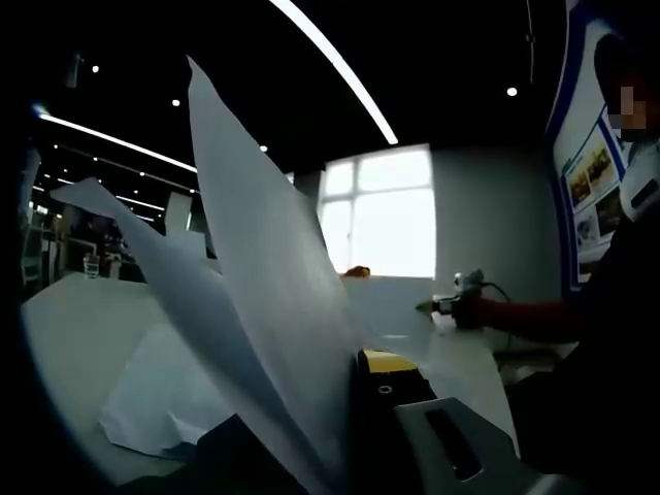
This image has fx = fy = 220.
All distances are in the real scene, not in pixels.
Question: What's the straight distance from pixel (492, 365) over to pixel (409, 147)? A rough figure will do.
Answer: About 3.0m.

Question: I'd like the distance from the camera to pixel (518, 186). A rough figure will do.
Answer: About 2.0m.

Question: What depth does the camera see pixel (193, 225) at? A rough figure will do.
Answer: About 5.1m.

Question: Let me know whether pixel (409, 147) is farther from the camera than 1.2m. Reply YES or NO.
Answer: YES.

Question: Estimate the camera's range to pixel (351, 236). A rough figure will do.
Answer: About 2.9m.

